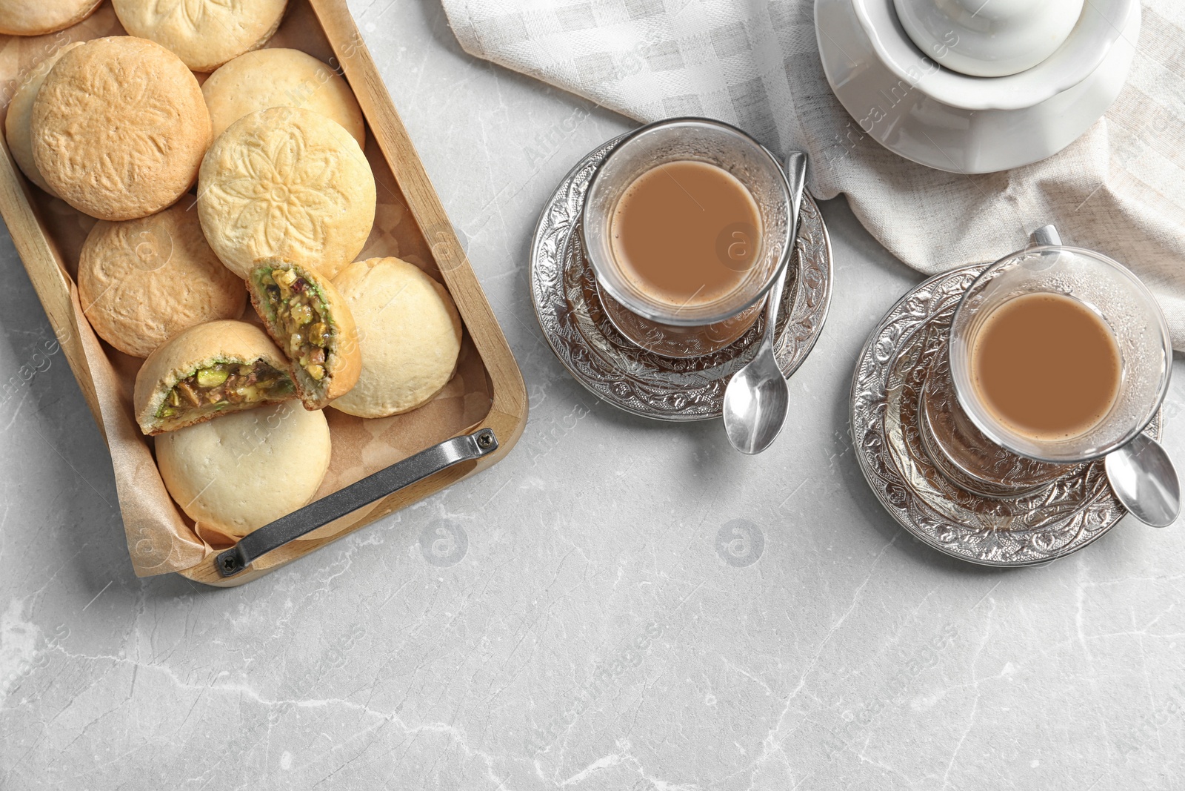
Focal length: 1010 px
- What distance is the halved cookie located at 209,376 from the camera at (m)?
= 0.37
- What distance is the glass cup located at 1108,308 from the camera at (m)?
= 0.38
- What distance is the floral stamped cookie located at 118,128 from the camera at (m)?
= 0.38
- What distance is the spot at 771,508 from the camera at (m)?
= 0.42
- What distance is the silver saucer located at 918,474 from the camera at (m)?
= 0.40
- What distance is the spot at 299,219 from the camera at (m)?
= 0.38
